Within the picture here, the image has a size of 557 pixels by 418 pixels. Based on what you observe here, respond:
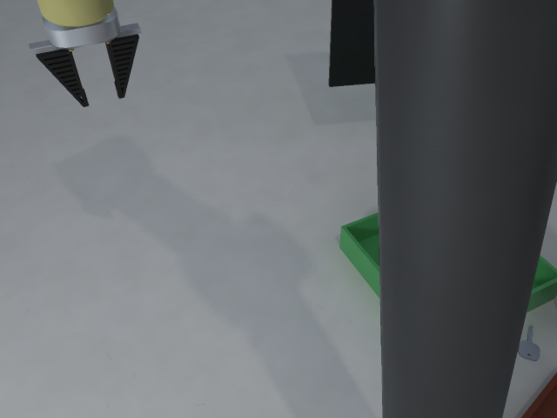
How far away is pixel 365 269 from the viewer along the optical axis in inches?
29.42

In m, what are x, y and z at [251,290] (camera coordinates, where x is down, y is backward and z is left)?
(0.122, -0.753, 0.040)

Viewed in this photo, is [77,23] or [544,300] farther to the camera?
[544,300]

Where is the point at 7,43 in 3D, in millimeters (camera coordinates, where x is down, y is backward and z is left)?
(-473, -1436, 774)

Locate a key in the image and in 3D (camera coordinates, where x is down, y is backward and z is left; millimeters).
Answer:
(529,347), at (183, -662, -330)

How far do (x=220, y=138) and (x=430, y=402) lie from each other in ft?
2.760

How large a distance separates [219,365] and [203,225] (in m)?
0.270

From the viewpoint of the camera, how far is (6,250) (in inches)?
32.73

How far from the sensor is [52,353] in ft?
2.245

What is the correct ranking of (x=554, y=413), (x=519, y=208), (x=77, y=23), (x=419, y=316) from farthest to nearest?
(x=554, y=413), (x=77, y=23), (x=419, y=316), (x=519, y=208)

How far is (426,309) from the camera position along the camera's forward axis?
0.231m

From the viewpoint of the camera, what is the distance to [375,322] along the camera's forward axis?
704 mm

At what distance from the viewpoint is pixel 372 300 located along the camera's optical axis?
73.1cm

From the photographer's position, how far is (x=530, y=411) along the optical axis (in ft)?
1.909

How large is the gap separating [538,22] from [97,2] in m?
0.385

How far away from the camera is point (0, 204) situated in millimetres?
918

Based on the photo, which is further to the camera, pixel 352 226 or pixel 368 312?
pixel 352 226

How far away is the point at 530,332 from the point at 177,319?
1.598 ft
